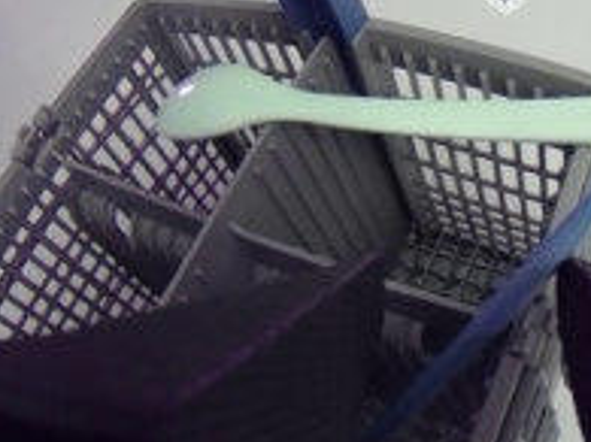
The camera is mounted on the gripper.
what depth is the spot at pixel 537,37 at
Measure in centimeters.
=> It's about 30.1 cm away.
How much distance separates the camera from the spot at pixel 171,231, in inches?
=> The camera is 7.6 in from the spot at pixel 171,231.
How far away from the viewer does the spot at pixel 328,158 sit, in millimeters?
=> The depth is 196 mm.
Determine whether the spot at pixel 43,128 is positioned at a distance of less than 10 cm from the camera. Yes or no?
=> no
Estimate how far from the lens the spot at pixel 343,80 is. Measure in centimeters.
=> Depth: 18.8 cm.
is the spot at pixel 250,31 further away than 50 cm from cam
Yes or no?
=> no
